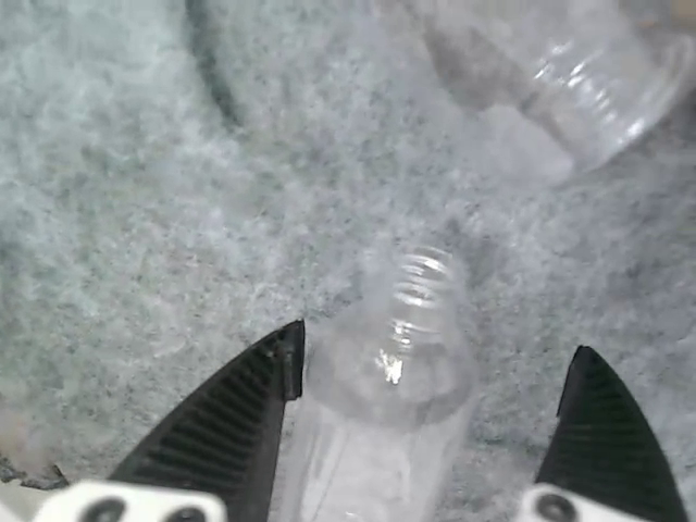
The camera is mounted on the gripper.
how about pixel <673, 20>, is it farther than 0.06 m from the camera yes
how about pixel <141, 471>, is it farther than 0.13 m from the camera no
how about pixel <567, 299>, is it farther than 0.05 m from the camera yes
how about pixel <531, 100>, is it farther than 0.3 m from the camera no
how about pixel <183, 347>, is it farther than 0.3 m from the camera no
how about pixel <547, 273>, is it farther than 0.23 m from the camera no
